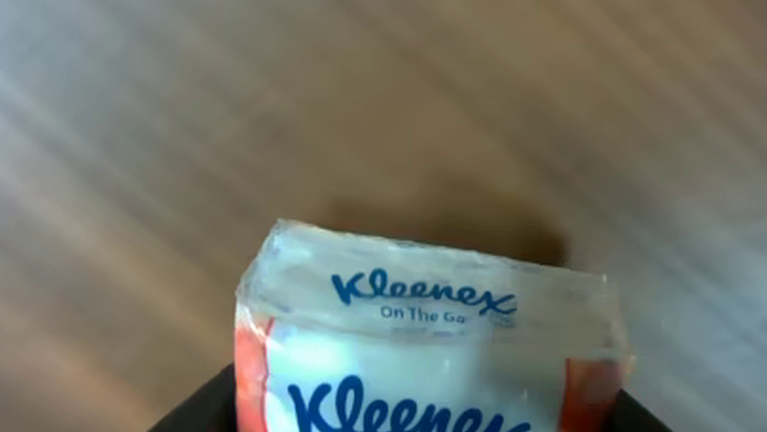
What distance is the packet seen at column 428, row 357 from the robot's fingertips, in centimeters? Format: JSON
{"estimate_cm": 3.1}
